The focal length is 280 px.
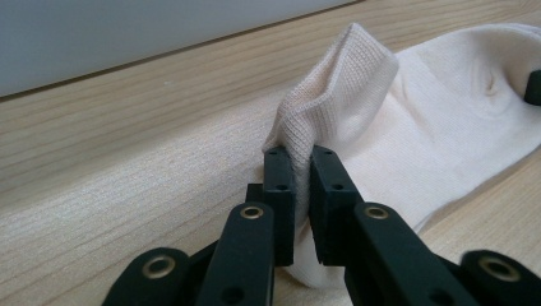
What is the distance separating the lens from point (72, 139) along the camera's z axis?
11.0 cm

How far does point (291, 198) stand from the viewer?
7.5 centimetres

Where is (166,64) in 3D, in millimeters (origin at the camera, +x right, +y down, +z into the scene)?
(-51, -43, 134)

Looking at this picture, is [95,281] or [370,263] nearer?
[370,263]

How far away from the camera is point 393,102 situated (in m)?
0.137

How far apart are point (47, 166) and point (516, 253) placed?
19.9 centimetres

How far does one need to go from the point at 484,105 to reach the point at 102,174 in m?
0.195

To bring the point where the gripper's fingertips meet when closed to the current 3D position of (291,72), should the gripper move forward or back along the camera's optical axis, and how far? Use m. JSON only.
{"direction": "forward", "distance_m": 0.034}

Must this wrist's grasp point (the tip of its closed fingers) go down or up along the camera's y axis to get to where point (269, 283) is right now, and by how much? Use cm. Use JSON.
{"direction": "down", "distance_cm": 1.7}

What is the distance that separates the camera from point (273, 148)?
0.322ft

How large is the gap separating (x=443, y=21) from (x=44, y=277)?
26.4 cm

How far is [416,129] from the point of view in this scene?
0.451ft

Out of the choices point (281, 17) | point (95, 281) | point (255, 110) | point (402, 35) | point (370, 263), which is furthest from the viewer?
point (402, 35)

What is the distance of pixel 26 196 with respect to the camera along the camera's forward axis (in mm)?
98

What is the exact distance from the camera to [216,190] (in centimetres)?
11.2

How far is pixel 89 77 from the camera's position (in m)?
0.123

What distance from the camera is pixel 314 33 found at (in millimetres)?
165

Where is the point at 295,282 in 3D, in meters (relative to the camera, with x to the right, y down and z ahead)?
(0.008, 0.041, 0.088)

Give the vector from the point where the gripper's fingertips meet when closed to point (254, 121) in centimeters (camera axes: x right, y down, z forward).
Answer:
(-1.7, -2.2, 1.7)

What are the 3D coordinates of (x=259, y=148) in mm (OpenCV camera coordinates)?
(-5, -2, 124)

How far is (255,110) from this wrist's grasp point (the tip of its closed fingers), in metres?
0.038

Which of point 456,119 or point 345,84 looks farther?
point 456,119

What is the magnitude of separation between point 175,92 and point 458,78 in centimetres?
15.5

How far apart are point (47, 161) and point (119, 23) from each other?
0.059 m

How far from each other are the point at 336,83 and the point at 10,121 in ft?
0.413

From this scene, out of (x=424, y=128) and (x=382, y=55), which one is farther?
(x=424, y=128)

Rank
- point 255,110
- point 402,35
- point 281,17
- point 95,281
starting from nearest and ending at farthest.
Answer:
point 95,281 → point 255,110 → point 281,17 → point 402,35
